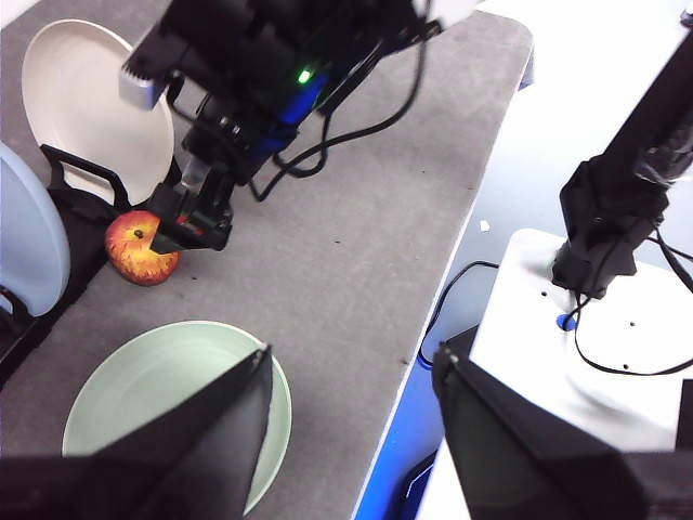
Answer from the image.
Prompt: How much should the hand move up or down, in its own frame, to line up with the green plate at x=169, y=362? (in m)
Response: Shift 0.197 m down.

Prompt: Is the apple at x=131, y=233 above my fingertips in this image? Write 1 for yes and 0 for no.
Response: 1.

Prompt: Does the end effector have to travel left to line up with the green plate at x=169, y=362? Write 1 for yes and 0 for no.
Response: 1

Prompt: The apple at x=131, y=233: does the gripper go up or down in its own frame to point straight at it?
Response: It's down in the gripper's frame.

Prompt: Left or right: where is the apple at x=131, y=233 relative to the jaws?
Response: Left.

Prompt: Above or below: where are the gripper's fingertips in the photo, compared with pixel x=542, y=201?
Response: In the photo, the gripper's fingertips are below pixel x=542, y=201.

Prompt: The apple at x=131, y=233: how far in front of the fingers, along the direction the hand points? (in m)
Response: 0.375 m ahead.

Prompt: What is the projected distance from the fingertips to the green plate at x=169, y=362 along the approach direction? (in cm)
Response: Estimated 32.2 cm.

